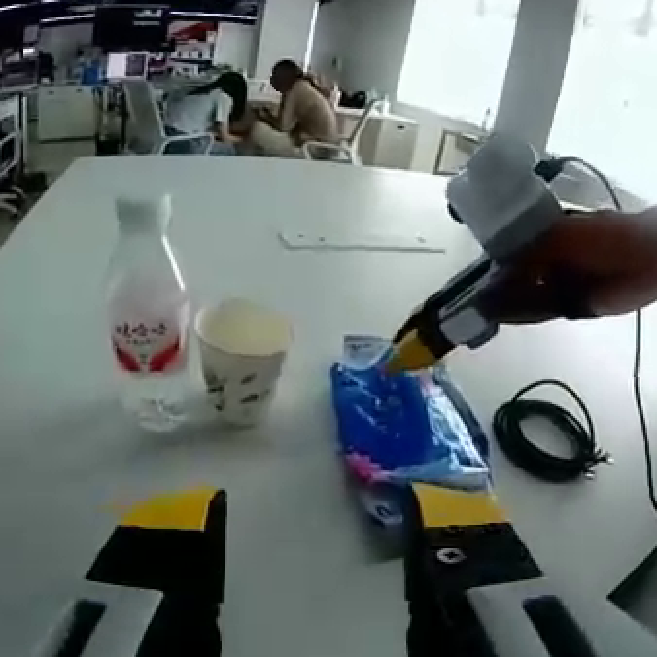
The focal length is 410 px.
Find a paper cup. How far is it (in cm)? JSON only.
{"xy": [245, 339], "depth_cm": 30.0}
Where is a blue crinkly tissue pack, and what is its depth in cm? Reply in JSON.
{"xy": [409, 430], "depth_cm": 29.8}
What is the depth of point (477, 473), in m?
0.262
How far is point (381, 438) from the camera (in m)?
0.293
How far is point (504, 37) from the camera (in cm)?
282.5
